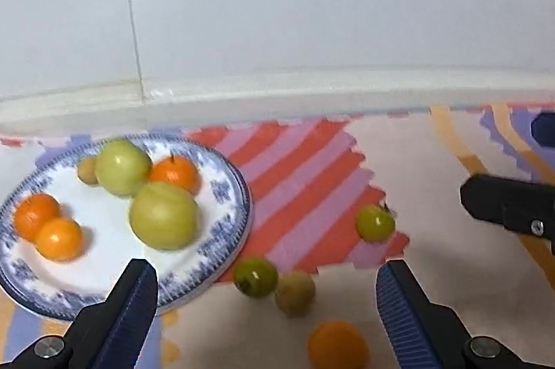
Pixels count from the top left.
1. the apple at (x=164, y=215) how wide
(Unit: mm) A rough figure will do. Digits only.
49
2. Estimate the camera's range to the orange fruit at (x=37, y=208). (Unit: mm) A rough figure will do. Digits only.
283
